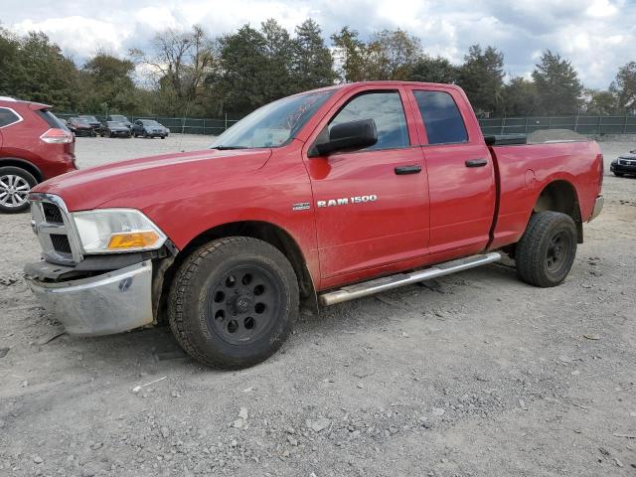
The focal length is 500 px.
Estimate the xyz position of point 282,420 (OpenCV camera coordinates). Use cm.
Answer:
(-19, 96, 265)

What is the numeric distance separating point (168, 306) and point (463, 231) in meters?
2.49

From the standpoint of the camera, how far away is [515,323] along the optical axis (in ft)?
13.1

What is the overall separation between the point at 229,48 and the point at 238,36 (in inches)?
71.0

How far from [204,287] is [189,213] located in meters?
0.44

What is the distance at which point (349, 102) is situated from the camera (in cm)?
368

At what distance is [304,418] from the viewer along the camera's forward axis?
267cm

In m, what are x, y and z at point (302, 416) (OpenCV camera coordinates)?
(-0.08, 0.95, 2.69)

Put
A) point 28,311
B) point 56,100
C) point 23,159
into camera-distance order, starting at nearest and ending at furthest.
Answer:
1. point 28,311
2. point 23,159
3. point 56,100

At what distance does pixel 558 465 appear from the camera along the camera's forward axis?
7.54ft

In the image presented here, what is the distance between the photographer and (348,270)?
3.59 metres

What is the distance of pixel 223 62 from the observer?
60.5 meters

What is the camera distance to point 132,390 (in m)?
2.95

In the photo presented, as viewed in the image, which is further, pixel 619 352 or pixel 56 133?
pixel 56 133

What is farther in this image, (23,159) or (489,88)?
(489,88)

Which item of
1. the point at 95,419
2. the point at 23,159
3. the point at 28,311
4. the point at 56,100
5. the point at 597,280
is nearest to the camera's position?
the point at 95,419

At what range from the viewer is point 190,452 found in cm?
239

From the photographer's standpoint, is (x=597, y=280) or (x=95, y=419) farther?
(x=597, y=280)

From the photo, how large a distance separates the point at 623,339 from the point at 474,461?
2063 millimetres

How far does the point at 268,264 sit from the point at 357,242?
0.73m

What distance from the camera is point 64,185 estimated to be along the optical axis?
2977mm

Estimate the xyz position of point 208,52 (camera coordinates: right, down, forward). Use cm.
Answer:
(-1428, -2423, 6538)

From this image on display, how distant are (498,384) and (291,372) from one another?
1.26 metres
